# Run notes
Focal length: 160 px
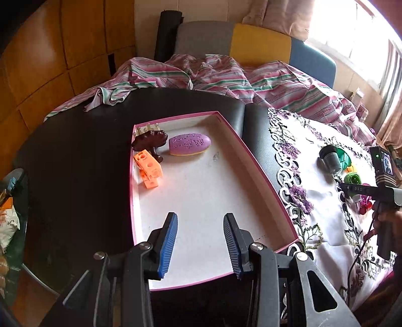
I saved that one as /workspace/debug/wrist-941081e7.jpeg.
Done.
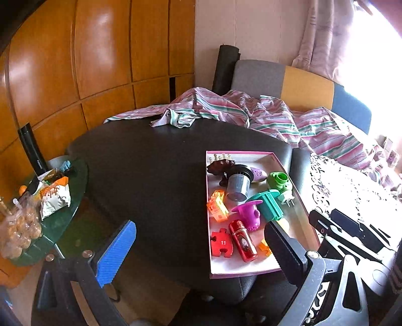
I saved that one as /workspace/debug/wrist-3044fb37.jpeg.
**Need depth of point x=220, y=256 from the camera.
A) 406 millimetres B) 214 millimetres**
B) 214 millimetres

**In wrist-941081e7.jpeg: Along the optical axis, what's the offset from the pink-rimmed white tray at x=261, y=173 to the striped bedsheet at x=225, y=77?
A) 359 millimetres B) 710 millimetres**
A) 359 millimetres

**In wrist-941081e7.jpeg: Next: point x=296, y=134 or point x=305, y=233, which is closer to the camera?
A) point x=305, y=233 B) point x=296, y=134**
A) point x=305, y=233

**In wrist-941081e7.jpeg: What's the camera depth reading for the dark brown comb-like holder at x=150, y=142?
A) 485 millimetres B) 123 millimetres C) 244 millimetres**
C) 244 millimetres

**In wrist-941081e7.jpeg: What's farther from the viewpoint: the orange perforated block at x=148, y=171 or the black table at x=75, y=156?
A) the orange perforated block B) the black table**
B) the black table

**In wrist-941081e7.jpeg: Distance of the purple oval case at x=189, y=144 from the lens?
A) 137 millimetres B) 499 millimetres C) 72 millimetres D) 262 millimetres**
D) 262 millimetres

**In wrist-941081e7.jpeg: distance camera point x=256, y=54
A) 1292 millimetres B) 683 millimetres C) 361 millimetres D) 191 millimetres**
B) 683 millimetres

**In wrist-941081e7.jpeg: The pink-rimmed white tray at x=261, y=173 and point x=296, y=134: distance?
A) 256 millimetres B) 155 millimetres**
A) 256 millimetres

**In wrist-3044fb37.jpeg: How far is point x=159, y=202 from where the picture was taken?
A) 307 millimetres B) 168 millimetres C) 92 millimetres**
A) 307 millimetres

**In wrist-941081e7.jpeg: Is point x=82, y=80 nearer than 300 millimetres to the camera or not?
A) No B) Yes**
A) No

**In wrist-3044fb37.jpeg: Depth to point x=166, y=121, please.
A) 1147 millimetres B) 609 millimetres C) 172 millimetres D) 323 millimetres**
B) 609 millimetres

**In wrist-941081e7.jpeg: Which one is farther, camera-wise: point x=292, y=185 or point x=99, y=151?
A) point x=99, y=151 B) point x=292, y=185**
A) point x=99, y=151

